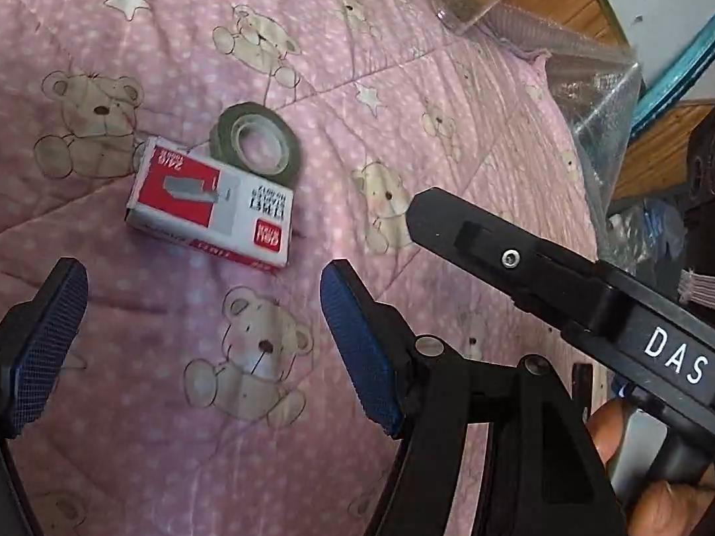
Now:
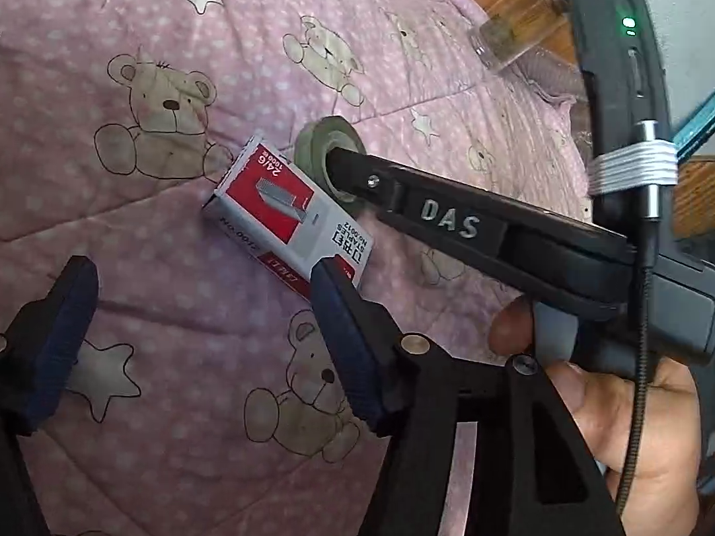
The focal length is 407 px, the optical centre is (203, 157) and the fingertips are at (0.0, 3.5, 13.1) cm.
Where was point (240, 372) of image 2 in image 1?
[178, 345]
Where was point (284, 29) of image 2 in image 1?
[214, 22]
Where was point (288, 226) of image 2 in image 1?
[204, 210]
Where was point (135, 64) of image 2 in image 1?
[67, 79]
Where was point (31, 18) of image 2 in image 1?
out of view
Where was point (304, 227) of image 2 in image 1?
[220, 206]
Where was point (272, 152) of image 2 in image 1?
[172, 149]
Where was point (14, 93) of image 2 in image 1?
out of view
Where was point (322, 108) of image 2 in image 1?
[253, 93]
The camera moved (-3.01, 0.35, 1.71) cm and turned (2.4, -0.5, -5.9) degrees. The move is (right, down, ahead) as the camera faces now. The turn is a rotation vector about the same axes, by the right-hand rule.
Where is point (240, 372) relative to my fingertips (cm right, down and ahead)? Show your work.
Same point in image 1: (178, 345)
Lens distortion: too large to triangulate
Depth ≈ 12.9 cm
Right of the camera ≈ 1.3 cm
Down from the camera ≈ 7.6 cm
Offset = (right, down, depth) - fingertips = (1.3, 7.6, 12.9) - (0.0, 3.5, 13.1) = (1.3, 4.1, -0.2) cm
Between the fingers? no
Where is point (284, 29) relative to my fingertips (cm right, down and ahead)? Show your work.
Same point in image 1: (214, 22)
Lens distortion: small
With the camera's turn undone = (214, 22) rotated by (-2.4, 0.5, 5.9) degrees = (230, 43)
Disparity in x = 230 - 284 = -54 px
Pixels from centre = 230 - 203 = 27 px
Depth = (focal length × move right - pixels from centre × move ahead) / disparity = (407 × (-3.01) - 27 × 1.71) / (-54) = (-1225.07 - 46.17) / (-54) = -1271.24 / (-54) = 23.5 cm
Right of the camera ≈ 5.0 cm
Down from the camera ≈ -7.7 cm
Offset = (right, down, depth) - fingertips = (5.0, -7.7, 23.5) - (0.0, 3.5, 13.1) = (5.0, -11.2, 10.4) cm
Between the fingers? no
